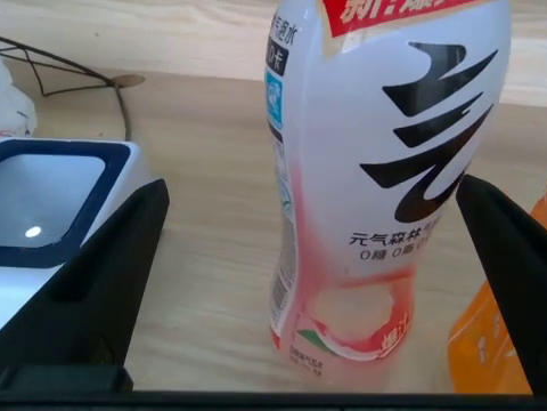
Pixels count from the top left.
From where this photo was taken, how far away is the scanner at <23, 217> in cm?
19.1 cm or so.
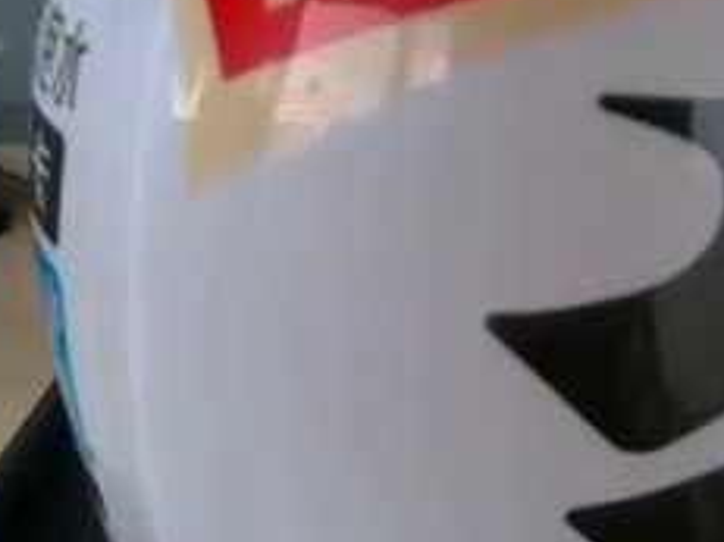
From where this photo was taken, how far away is the bottle at <578, 286> in cm?
5.7 cm or so.
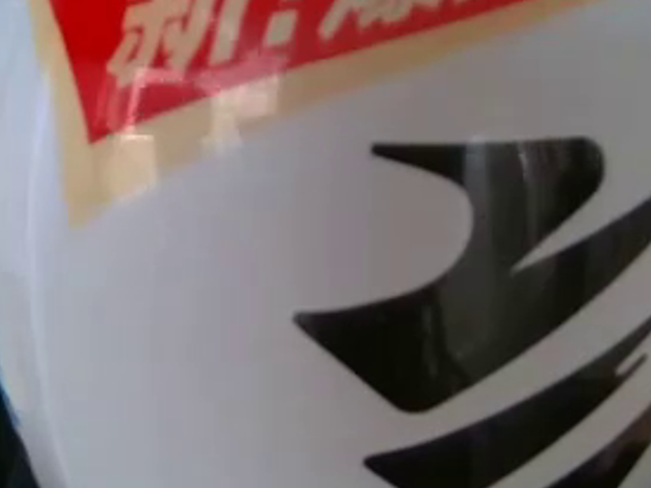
From where this photo was taken, how far away is the bottle at <377, 226> in cm?
5.7 cm or so.
